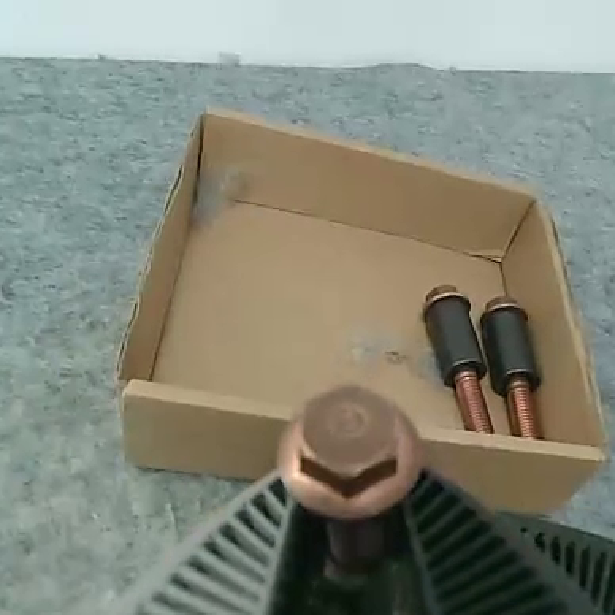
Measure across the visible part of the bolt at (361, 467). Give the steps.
Actual size ~ 2.1 cm
Endpoints: (304, 506), (414, 431)
Size in pixels = sqrt((414 - 304)**2 + (506 - 431)**2) = 133 px
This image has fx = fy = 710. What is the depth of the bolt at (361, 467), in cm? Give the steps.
Depth = focal length * actual size / size in pixels = 710 * 2.1 / 133 = 11.2 cm
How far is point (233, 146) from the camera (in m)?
0.330
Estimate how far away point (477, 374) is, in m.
0.308
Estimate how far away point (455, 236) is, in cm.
36.7
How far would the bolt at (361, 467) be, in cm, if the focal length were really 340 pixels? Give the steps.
Depth = focal length * actual size / size in pixels = 340 * 2.1 / 133 = 5.4 cm
